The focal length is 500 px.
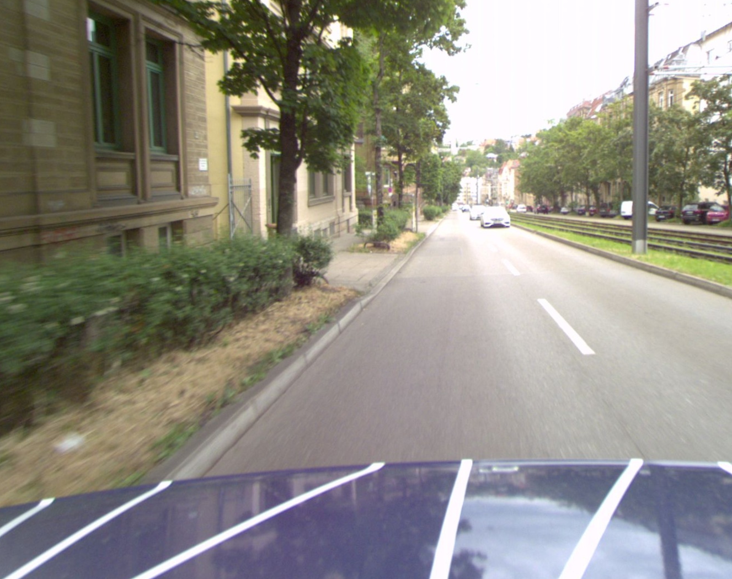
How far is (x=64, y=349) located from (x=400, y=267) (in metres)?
10.6

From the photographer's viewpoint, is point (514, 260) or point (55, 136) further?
point (514, 260)

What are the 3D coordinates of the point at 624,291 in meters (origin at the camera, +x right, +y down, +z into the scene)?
(4.85, 0.09, 8.71)

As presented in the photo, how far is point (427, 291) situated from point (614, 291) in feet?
11.7

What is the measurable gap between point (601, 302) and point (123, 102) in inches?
335

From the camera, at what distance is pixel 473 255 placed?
52.9ft

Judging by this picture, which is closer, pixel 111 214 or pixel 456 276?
pixel 111 214

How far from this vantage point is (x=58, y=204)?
7.57 meters

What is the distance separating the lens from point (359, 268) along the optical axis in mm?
13392

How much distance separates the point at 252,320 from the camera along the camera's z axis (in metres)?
6.09

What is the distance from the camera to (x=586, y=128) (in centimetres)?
5510

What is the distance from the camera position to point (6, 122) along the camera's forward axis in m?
6.74

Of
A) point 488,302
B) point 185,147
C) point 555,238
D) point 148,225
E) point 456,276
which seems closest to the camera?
point 488,302

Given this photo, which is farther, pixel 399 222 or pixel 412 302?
pixel 399 222

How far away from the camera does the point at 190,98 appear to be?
429 inches

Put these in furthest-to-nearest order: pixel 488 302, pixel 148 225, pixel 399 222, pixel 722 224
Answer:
pixel 722 224 > pixel 399 222 > pixel 148 225 > pixel 488 302

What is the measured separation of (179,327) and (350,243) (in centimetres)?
1625

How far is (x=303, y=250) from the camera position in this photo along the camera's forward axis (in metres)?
8.11

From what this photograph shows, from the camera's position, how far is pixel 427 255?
55.2 ft

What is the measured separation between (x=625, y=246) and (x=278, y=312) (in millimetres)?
13931

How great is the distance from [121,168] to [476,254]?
1110cm

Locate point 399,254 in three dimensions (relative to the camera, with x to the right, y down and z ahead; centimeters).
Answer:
(121, -116, 1639)

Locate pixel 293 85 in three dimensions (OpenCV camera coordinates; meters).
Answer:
(-0.96, -2.83, 6.96)
